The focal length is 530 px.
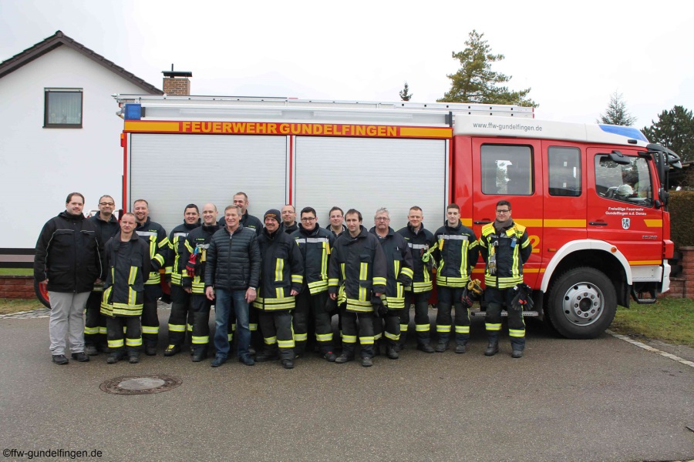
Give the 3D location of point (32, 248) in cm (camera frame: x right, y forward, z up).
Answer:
(-938, 1590, -52)

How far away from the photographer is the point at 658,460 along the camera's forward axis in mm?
3561

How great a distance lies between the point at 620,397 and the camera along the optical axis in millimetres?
4746

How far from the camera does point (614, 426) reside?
4117mm

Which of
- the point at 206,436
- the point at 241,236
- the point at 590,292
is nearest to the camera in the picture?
the point at 206,436

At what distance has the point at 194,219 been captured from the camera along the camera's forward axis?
20.0 feet

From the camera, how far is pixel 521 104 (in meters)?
27.5

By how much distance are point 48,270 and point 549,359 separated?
5534 mm

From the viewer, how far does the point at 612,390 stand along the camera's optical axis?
495 centimetres

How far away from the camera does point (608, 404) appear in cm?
458

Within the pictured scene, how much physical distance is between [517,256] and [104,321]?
15.7 feet

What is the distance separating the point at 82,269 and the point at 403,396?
3.65m

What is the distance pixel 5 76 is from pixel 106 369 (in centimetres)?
1469

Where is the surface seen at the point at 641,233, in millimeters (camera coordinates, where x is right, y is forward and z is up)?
(3732, 6758, -34)

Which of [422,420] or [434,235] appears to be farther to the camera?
[434,235]

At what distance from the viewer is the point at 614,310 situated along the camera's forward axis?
6719mm

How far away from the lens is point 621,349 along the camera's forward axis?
6.38 metres

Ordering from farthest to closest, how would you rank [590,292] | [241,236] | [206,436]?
[590,292] → [241,236] → [206,436]

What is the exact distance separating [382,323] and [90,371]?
316 centimetres

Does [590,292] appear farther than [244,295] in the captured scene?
Yes

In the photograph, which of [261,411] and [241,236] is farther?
[241,236]

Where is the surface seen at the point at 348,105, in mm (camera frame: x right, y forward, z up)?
(24, 6785, 1602)

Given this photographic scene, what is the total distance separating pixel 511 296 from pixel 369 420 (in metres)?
2.68
